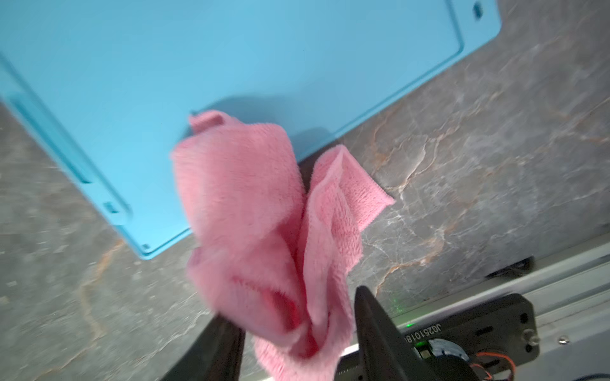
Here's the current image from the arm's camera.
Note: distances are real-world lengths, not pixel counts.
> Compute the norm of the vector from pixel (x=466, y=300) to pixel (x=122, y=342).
Approx. 297 mm.
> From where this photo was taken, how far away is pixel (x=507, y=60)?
Approx. 142 mm.
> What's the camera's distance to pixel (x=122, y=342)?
Approx. 180 mm.
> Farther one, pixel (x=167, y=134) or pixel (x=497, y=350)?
Pixel (x=497, y=350).
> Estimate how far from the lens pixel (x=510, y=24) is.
Approx. 136 mm.
